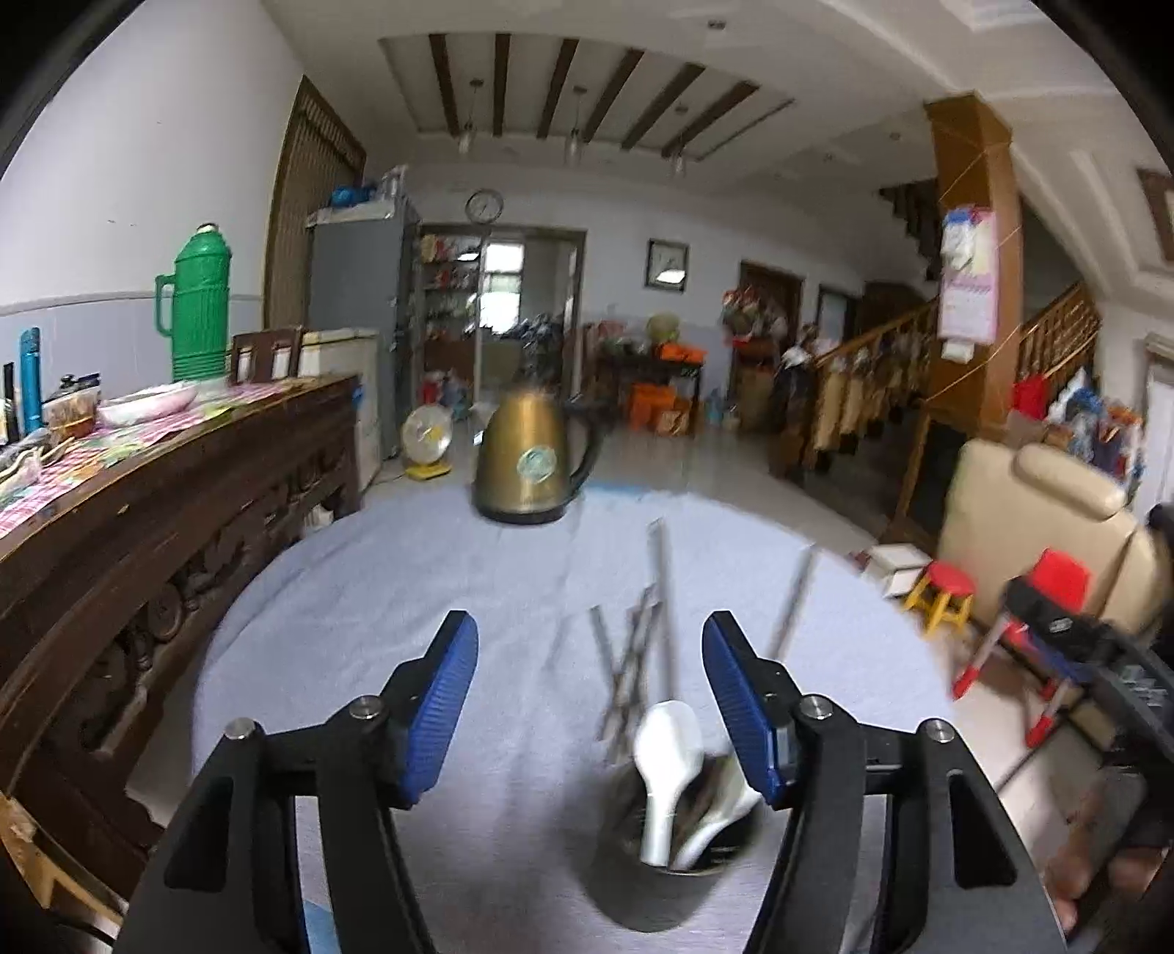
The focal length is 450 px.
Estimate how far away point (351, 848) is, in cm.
4.2
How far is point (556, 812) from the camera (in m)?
0.255
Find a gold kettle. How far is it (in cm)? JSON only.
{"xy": [523, 481], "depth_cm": 67.5}
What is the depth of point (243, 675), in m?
0.310
